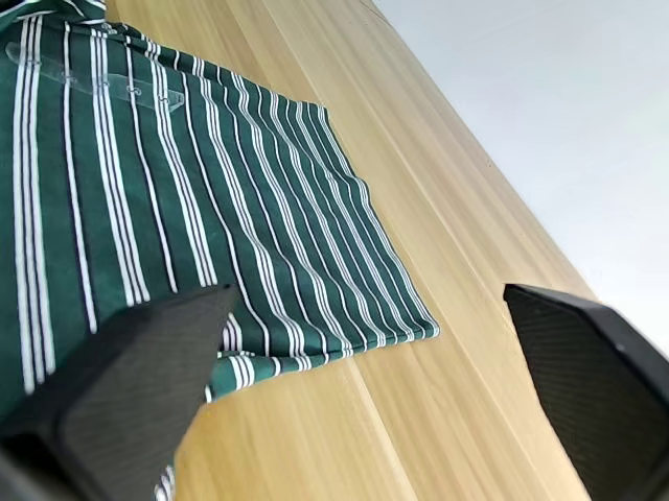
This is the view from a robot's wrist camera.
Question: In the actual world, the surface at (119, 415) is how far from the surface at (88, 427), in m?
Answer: 0.007 m

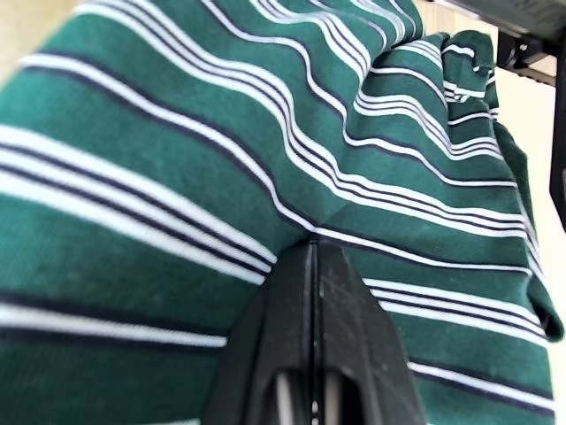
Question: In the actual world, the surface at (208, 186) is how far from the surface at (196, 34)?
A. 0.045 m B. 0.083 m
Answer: A

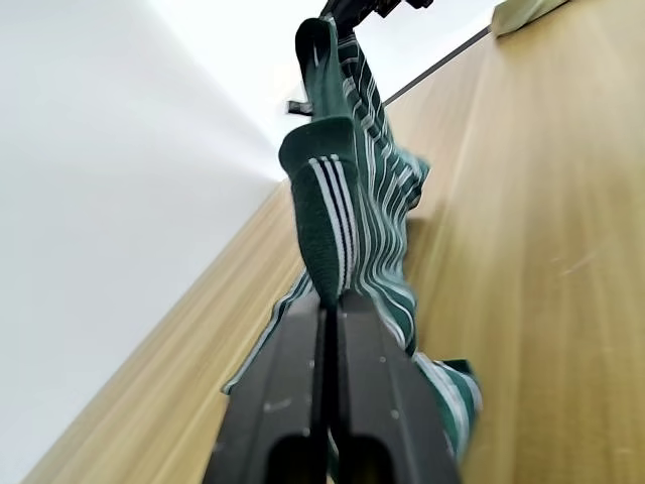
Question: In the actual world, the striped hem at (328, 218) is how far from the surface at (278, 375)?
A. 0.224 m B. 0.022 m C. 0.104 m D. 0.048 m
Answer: D

